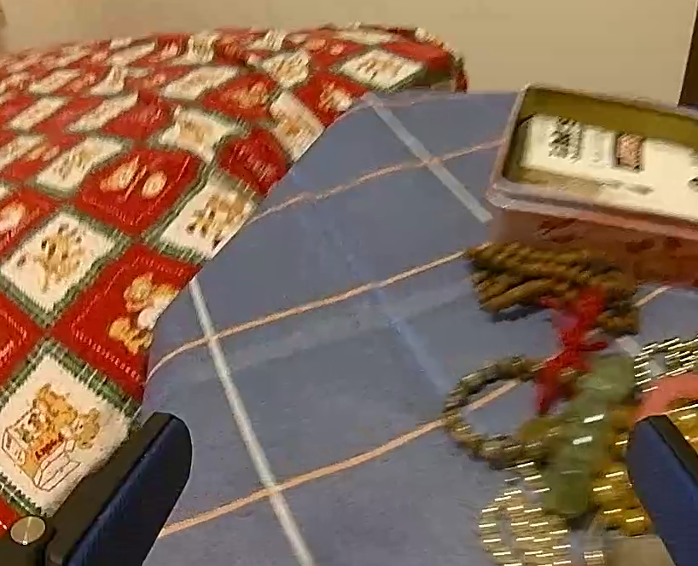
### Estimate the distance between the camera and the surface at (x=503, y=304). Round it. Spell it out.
ten inches

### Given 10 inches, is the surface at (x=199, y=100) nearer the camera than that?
no

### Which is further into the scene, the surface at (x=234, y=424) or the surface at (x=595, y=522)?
the surface at (x=234, y=424)

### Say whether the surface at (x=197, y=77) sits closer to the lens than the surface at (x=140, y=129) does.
no

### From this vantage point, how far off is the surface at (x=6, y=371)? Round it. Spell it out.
ten inches

